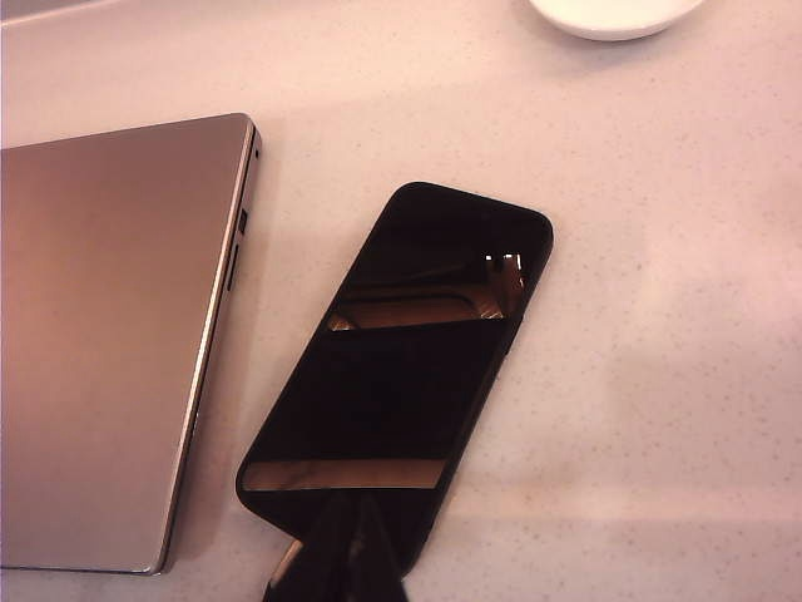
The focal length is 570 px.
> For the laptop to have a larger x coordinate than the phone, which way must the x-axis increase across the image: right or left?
Left
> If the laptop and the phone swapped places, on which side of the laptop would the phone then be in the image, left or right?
Left
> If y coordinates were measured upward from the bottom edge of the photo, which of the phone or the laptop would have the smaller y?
The phone
